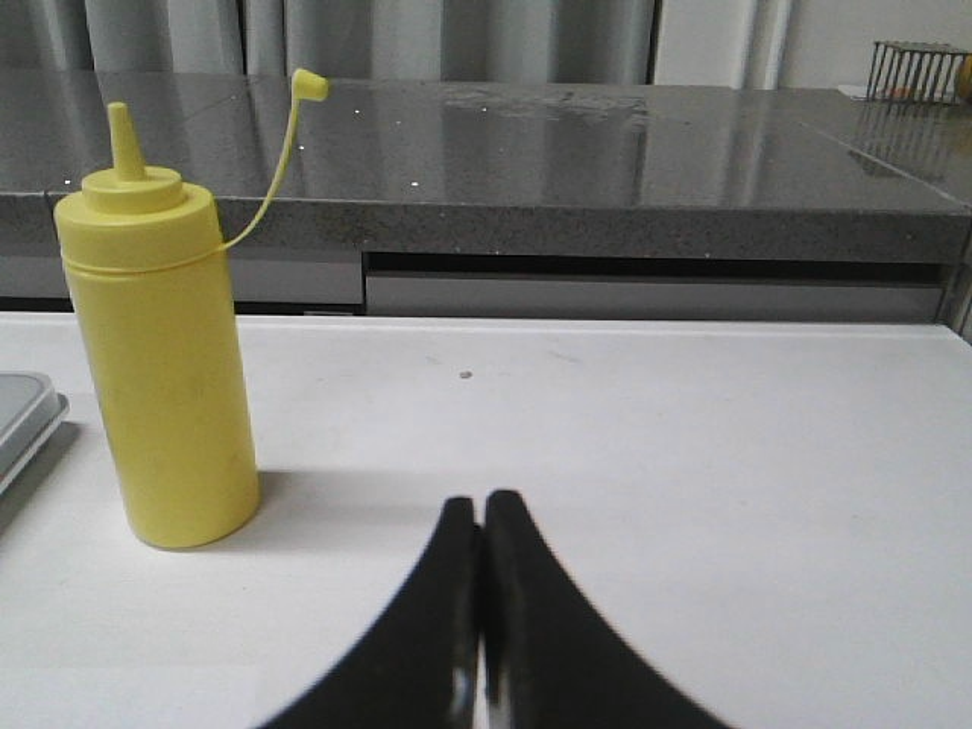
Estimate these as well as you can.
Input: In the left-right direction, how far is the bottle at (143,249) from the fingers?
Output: left 13.5 centimetres
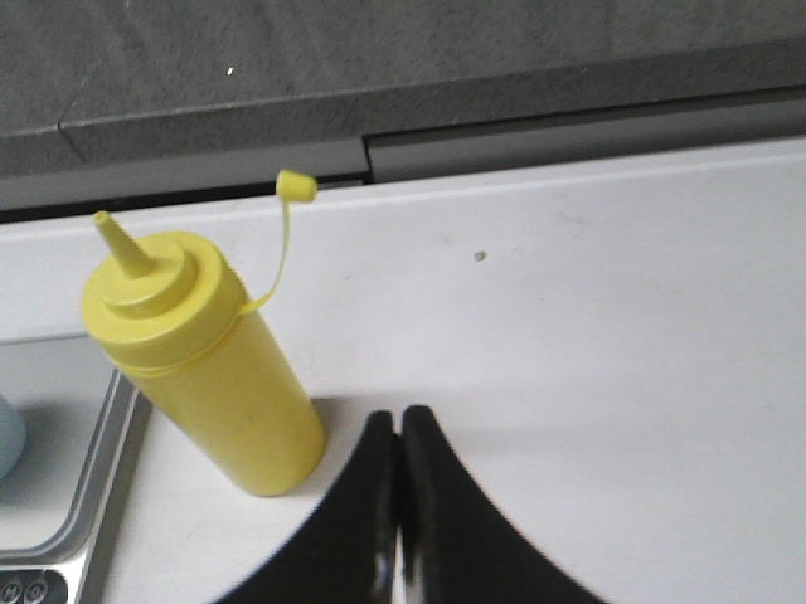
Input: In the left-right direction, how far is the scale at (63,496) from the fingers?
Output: left 18.6 centimetres
